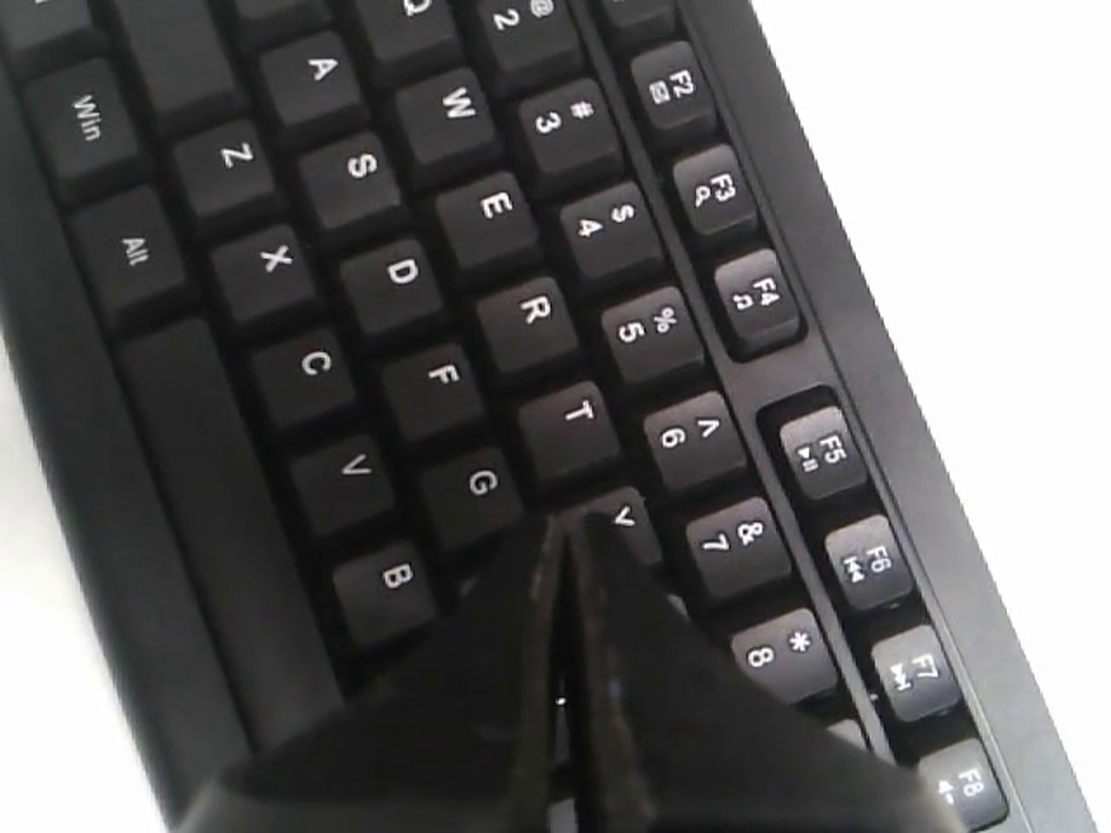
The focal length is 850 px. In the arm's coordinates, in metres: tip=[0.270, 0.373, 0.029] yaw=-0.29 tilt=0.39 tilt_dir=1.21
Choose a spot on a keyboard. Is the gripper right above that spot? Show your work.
Keyboard: at (375, 278)
Spot straight below the gripper: (556, 586)
Offset right in the image: about -0.032 m
Offset up in the image: about 0.052 m
Image right, in the arm's axes = (cos(yaw), sin(yaw)) = (cos(-0.29), sin(-0.29)) = (0.958, -0.286)
Image up, in the arm's axes = (-sin(yaw), cos(yaw)) = (0.286, 0.958)
Move = offset right * image right + offset up * image up = -0.032 * (0.958, -0.286) + 0.052 * (0.286, 0.958) = (-0.016, 0.059) m
New position = tip + move = (0.270, 0.373) + (-0.016, 0.059) = (0.254, 0.432) m
Length of the move = sqrt((-0.016)^2 + 0.059^2) = 0.061 m
Lined up (within 0.02 m)? 0.061 >= 0.02, so no
